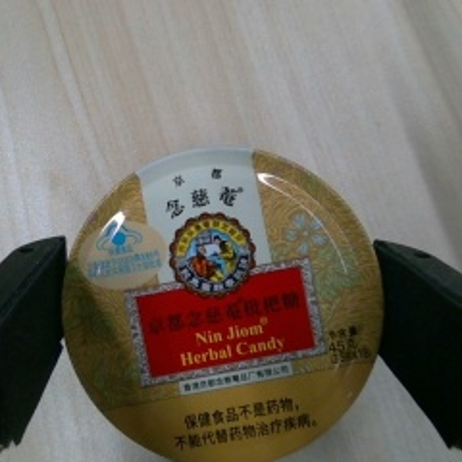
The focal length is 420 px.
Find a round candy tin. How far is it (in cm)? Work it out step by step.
Pixel: (222, 316)
Opposite edges: (64, 304), (382, 304)
Span in pixels = 382 - 64 = 318 px
Actual span ≈ 6.0 cm
Depth = focal length × actual span / span in pixels = 420 × 6.0 / 318 = 7.9 cm
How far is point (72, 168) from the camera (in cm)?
13.3
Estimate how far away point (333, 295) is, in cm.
7.7
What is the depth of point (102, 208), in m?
0.081
